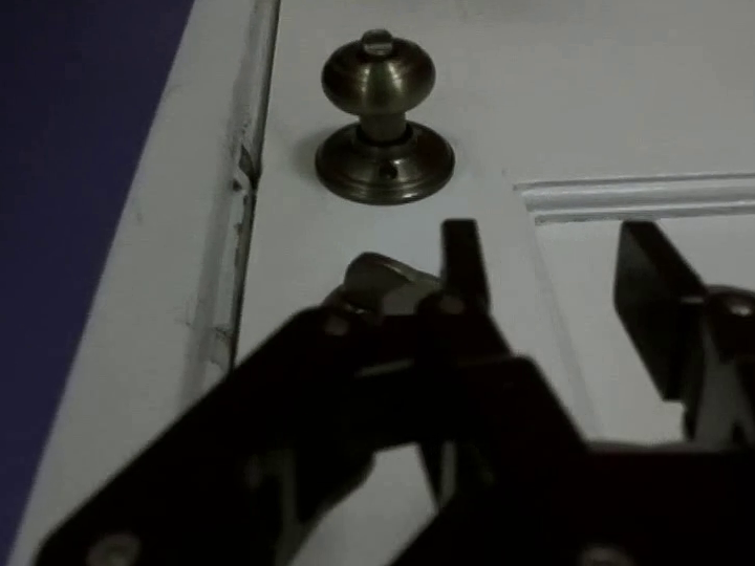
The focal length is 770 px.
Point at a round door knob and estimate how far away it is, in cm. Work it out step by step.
Pixel: (384, 158)
Edges: (358, 39), (394, 203)
Span in pixels = sqrt((394 - 358)**2 + (203 - 39)**2) = 168 px
Real span ~ 7.6 cm
Depth = focal length * real span / span in pixels = 770 * 7.6 / 168 = 34.8 cm
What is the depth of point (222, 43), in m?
0.448
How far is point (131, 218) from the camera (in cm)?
32.1
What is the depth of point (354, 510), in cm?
24.9
